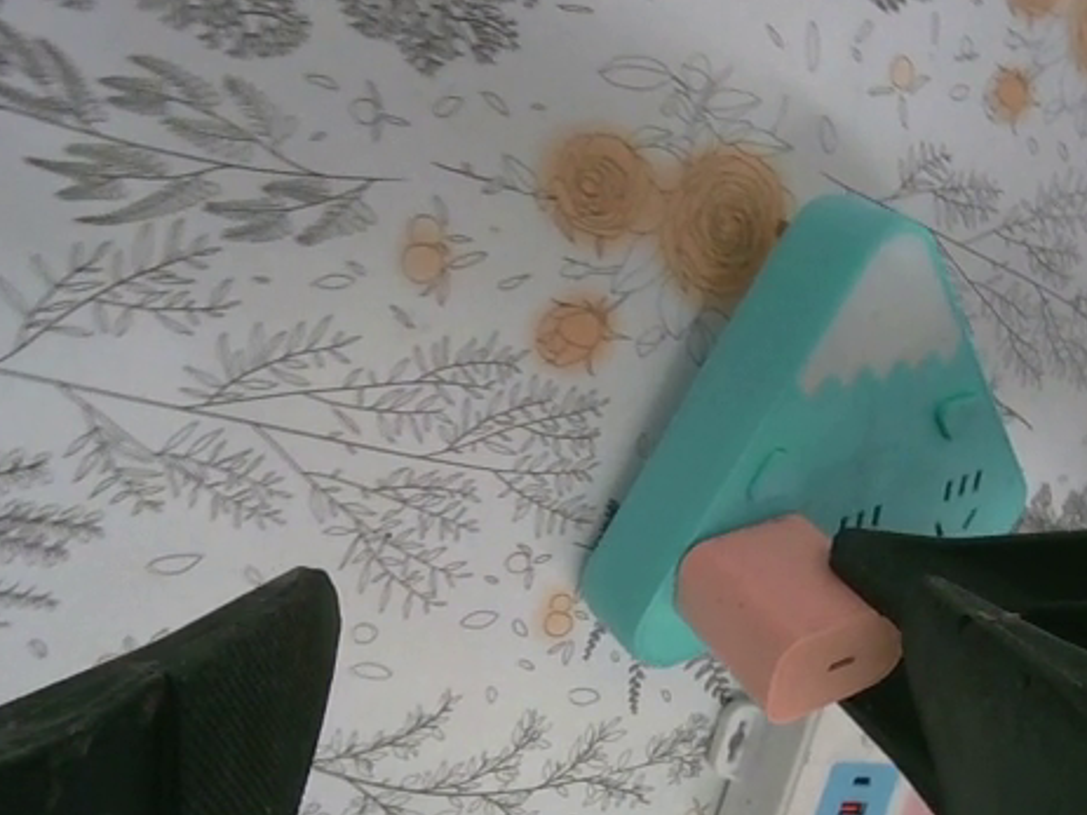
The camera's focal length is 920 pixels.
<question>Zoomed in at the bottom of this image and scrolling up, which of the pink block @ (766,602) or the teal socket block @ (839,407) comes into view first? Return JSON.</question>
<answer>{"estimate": "the pink block"}</answer>
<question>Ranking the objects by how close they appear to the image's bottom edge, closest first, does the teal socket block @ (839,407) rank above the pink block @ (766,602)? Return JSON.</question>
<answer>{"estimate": "no"}</answer>
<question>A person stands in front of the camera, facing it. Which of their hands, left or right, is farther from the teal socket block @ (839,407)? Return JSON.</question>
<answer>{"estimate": "right"}</answer>
